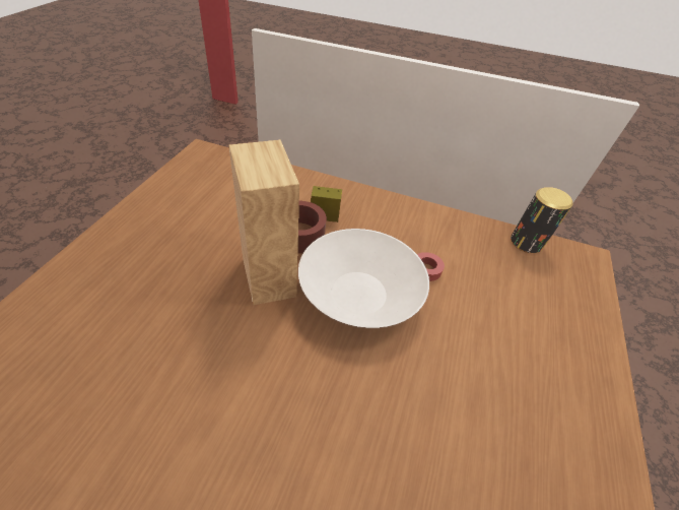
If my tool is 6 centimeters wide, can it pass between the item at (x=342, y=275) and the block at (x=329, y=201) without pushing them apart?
yes

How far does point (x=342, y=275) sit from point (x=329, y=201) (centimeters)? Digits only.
17

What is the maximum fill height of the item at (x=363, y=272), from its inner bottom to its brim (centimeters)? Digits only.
5

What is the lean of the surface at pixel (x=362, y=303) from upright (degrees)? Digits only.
90

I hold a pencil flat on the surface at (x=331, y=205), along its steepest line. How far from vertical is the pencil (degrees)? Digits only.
0

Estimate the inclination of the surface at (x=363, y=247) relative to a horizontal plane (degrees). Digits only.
41

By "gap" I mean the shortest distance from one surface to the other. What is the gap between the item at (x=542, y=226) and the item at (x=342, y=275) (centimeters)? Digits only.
25

